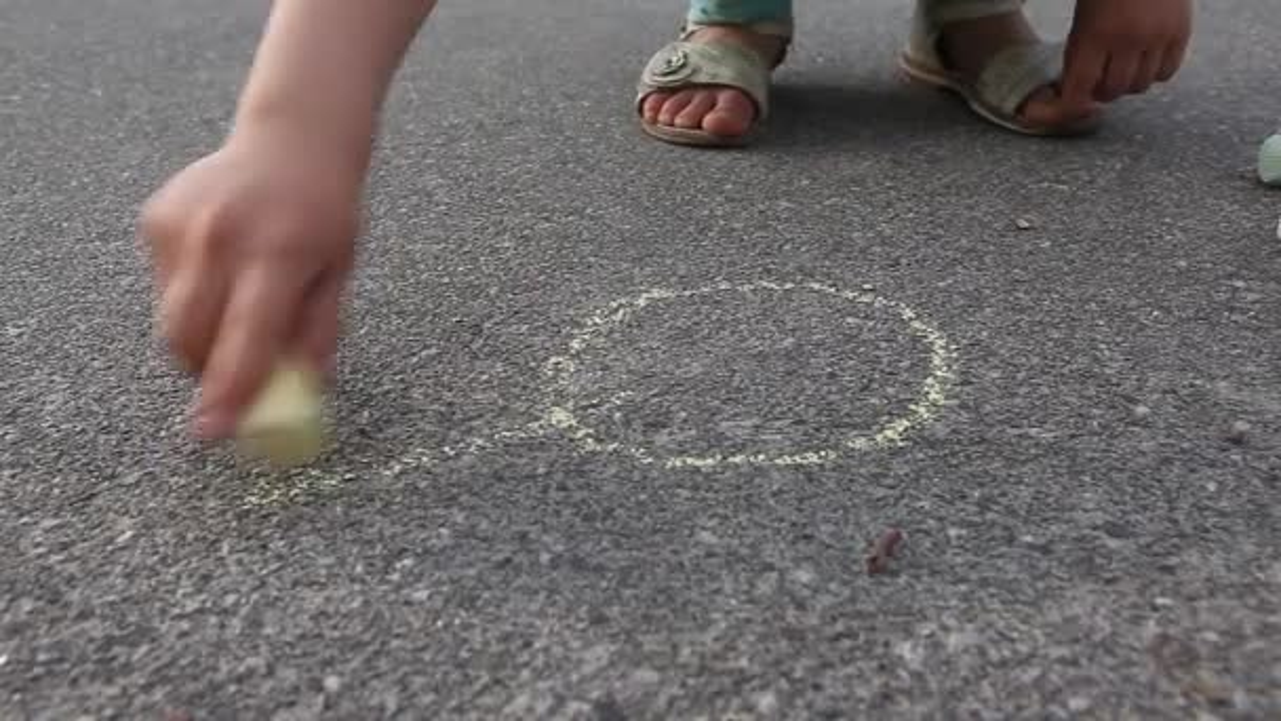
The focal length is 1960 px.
the sandal sole located at (978, 106) → the piece of yellow chalk located at (285, 418) length:
52 centimeters
viewer distance to the sandal sole located at (978, 106):
100 centimeters
the piece of yellow chalk located at (285, 418) distance from viewpoint:
59 centimeters
